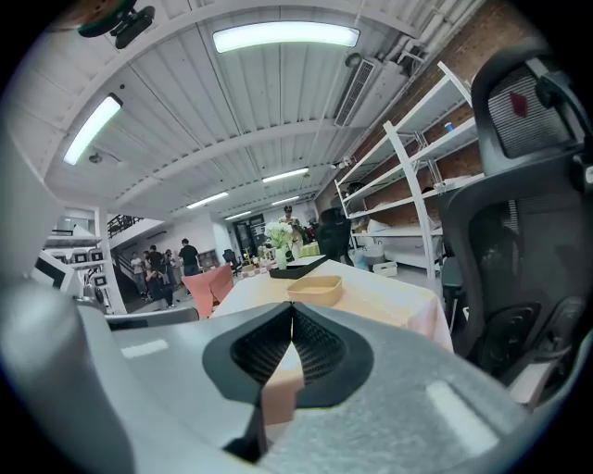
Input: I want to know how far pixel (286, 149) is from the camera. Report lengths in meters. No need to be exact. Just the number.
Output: 2.9
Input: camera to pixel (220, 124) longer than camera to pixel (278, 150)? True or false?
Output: False
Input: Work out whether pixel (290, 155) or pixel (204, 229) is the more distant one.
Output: pixel (204, 229)
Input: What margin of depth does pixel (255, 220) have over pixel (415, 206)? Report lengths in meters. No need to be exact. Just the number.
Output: 3.3
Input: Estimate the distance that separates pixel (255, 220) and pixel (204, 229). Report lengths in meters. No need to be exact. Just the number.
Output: 1.9
